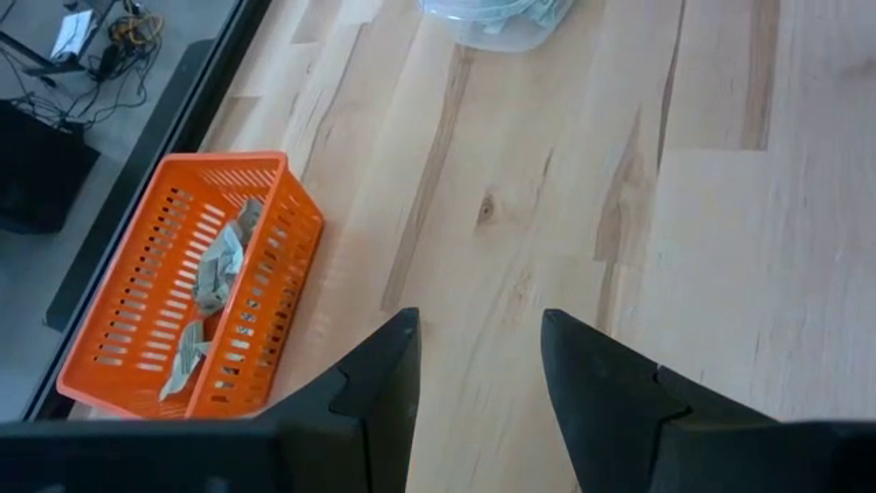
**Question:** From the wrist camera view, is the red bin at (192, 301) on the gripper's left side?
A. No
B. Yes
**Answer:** B

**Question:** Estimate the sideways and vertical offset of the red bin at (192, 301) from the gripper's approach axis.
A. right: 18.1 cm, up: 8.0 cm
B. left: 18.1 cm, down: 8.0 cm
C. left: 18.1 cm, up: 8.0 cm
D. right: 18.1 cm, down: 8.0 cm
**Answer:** B

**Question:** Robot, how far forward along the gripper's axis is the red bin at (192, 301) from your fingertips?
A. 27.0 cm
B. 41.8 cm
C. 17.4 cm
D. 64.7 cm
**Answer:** C

